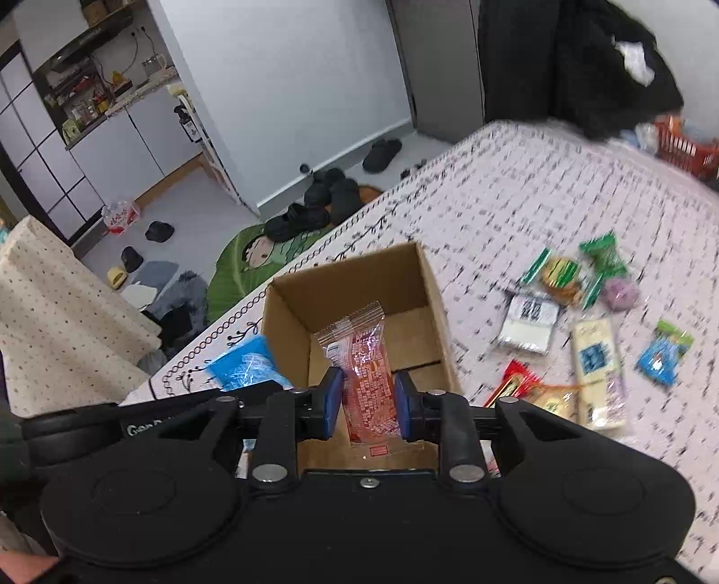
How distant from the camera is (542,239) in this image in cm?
37.5

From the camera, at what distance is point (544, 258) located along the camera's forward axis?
0.34 metres

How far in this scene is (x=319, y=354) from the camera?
354 mm

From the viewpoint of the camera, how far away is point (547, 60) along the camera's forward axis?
412mm

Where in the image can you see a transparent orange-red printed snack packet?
(365, 373)

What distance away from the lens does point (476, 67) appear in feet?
3.38

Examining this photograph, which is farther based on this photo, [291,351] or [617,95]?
[617,95]

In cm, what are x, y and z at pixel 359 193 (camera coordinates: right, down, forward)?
(-3.7, -41.4, 130.4)

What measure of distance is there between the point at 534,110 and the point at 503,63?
4.34 inches

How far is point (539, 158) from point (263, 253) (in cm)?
101.0

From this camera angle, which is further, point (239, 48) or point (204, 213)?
point (204, 213)

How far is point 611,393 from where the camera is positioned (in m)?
0.21

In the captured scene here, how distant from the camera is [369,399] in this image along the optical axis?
0.13m

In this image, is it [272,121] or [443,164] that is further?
[272,121]

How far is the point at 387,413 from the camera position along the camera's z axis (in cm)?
13.0

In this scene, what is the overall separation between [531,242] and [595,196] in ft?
0.50

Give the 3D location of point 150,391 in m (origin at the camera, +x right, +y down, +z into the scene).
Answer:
(-0.296, 0.129, 0.373)

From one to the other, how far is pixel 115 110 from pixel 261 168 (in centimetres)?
141.0
